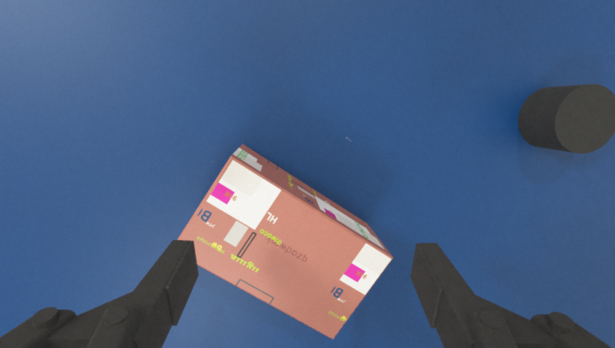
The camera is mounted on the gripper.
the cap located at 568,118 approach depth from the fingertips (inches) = 3
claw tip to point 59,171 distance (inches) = 5
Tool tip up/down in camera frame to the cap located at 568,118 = up
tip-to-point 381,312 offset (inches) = 2 right; 3 down; 2 forward
